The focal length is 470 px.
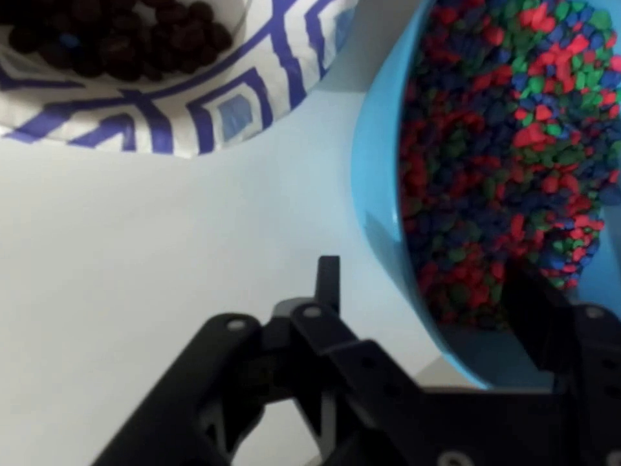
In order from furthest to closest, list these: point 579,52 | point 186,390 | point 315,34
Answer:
point 579,52
point 315,34
point 186,390

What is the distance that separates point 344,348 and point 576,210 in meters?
0.177

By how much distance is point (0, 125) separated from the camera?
11.1 centimetres

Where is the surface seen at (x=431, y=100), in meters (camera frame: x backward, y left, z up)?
(-0.193, -0.050, 0.054)

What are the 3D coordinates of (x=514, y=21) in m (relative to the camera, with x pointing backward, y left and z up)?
(-0.211, -0.092, 0.096)

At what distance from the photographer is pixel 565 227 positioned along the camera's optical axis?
22.2cm

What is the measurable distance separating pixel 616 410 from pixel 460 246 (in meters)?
0.127

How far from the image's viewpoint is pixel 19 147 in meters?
0.143

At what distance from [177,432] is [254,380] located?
0.032m

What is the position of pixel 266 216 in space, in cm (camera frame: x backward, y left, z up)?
(-18.4, 1.7, 0.6)

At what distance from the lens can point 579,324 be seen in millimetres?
115

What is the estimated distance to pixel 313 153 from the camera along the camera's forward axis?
0.192m

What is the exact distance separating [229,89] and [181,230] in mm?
53

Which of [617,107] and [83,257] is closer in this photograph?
[83,257]

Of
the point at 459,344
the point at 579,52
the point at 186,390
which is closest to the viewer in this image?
the point at 186,390

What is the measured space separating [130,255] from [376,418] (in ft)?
0.365

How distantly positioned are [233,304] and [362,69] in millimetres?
110

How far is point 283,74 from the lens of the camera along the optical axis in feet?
0.474

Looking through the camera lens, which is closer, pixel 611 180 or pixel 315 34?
pixel 315 34

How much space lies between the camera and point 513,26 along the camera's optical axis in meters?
0.208

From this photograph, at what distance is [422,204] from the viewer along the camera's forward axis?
197mm

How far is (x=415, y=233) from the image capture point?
198 mm

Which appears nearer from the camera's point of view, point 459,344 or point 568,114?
point 459,344
